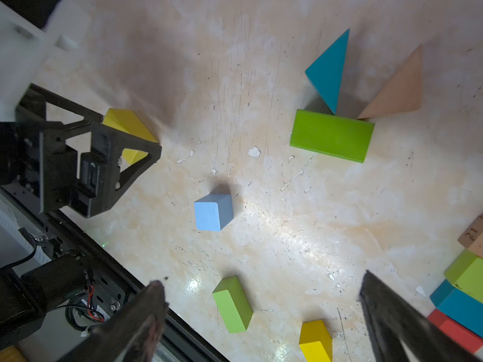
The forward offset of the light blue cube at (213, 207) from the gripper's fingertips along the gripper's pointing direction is 11.1 centimetres.
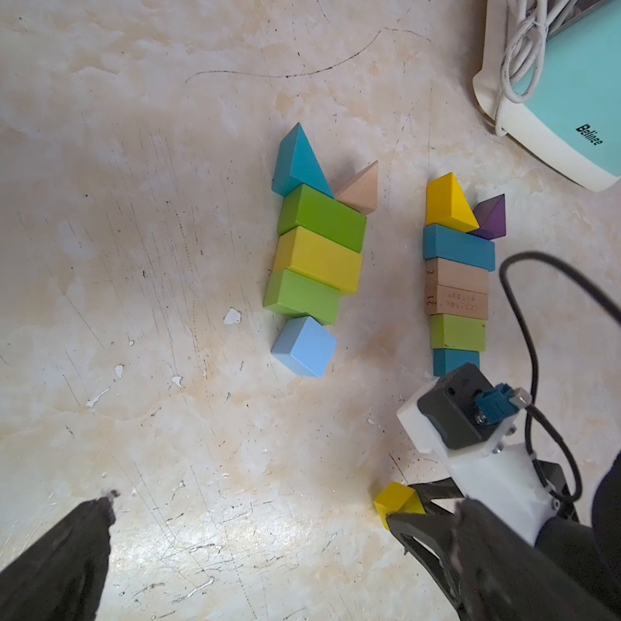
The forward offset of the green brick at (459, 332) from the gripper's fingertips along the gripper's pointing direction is 24.0 centimetres.
